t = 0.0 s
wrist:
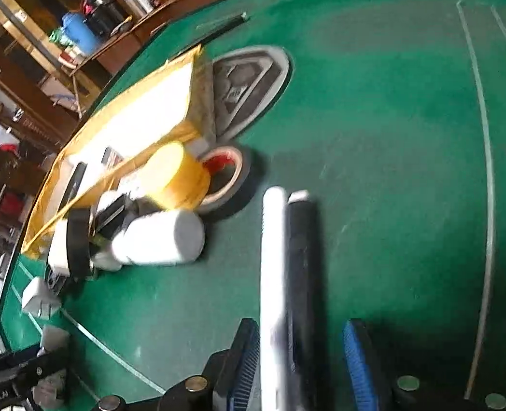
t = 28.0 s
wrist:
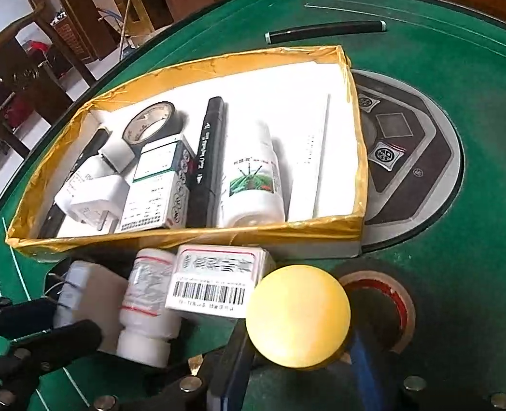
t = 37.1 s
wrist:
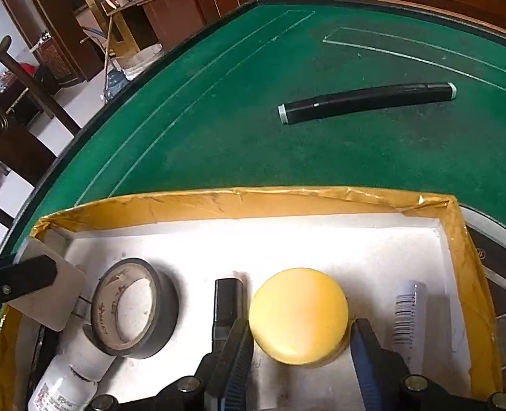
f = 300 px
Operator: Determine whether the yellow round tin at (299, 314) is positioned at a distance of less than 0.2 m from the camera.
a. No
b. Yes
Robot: b. Yes
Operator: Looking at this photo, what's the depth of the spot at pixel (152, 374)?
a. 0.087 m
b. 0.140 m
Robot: b. 0.140 m
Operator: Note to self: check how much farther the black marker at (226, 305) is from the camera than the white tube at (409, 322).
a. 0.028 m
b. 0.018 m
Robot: a. 0.028 m
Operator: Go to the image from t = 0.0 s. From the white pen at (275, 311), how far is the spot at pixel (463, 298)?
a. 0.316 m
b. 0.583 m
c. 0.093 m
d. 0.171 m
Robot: c. 0.093 m
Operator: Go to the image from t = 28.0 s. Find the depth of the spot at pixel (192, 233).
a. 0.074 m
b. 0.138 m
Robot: b. 0.138 m
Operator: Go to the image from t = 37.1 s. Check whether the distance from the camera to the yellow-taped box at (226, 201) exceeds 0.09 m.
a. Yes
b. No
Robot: a. Yes
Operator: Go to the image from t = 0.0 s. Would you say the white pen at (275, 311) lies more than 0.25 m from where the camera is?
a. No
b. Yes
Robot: a. No
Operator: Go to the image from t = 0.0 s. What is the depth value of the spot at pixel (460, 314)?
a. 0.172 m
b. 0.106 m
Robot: b. 0.106 m
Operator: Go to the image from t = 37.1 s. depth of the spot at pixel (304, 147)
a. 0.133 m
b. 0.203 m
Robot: b. 0.203 m
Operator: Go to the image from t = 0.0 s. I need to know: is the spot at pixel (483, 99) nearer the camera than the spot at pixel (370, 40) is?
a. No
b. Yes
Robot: b. Yes
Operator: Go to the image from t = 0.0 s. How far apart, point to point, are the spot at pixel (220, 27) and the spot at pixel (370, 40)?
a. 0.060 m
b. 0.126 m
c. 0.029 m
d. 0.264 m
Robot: d. 0.264 m
